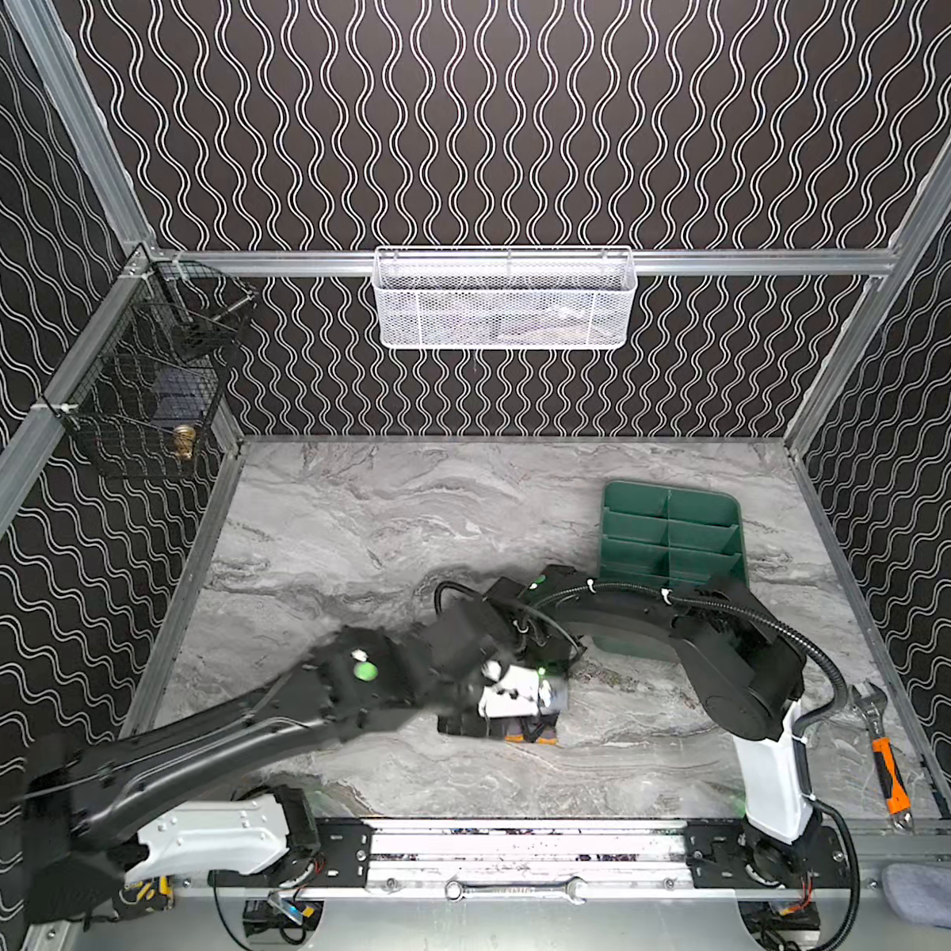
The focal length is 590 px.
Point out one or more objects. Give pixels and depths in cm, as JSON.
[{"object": "orange handled tool", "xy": [886, 762], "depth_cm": 82.2}, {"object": "grey cloth pad", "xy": [944, 897], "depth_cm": 70.5}]
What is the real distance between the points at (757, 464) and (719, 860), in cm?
73.9
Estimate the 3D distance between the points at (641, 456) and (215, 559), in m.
0.839
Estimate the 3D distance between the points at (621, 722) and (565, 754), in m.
0.096
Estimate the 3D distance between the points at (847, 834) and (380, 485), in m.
0.892
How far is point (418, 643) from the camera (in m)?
0.536
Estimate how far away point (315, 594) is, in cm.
99.9
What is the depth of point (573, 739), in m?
0.854
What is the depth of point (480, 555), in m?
1.060
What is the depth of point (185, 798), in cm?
44.0
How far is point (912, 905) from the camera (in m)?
0.698
